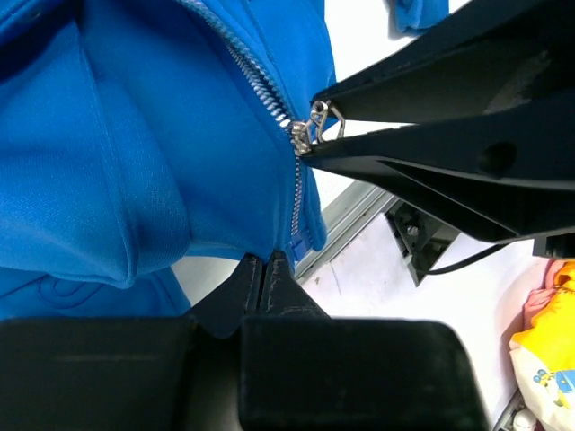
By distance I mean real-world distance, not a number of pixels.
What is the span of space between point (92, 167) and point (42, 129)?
0.023 metres

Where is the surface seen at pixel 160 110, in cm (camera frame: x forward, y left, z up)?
(13.7, 4.7, 4.2)

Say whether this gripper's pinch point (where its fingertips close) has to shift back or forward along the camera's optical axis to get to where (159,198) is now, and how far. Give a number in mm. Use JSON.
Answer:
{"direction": "back", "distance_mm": 21}

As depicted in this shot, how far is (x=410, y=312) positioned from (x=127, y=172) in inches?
16.40

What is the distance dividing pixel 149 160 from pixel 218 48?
0.053 m

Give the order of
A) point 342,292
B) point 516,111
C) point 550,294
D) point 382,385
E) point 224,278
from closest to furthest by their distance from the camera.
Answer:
point 382,385 < point 516,111 < point 224,278 < point 342,292 < point 550,294

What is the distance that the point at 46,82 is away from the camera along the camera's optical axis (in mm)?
130

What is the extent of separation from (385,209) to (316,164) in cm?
28.8

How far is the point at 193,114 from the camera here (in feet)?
0.455

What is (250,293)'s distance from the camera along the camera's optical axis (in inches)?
3.79

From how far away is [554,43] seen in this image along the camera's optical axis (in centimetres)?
8.4

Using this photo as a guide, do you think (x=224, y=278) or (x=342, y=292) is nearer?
(x=224, y=278)

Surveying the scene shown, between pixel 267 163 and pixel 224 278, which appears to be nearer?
pixel 267 163

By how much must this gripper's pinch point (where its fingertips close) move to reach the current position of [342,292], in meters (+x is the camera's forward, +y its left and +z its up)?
(0.237, -0.073, -0.064)

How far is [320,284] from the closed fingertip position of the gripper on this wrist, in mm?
230

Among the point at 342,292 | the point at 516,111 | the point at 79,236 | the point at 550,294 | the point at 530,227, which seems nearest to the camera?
the point at 516,111

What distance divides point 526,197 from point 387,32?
34.2 centimetres

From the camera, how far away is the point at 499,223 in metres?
0.108

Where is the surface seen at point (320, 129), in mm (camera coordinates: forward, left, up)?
(134, -15, 34)

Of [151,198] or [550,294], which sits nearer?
[151,198]

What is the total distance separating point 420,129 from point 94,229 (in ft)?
0.360

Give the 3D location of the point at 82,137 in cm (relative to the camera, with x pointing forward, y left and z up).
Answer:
(12.5, 7.1, 2.9)

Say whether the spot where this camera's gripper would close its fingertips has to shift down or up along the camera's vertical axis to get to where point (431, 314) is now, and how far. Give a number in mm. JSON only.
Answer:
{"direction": "down", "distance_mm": 113}

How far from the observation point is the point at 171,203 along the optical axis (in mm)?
131

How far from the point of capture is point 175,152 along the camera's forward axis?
0.136 metres

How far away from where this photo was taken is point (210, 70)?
142 mm

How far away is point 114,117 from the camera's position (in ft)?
0.431
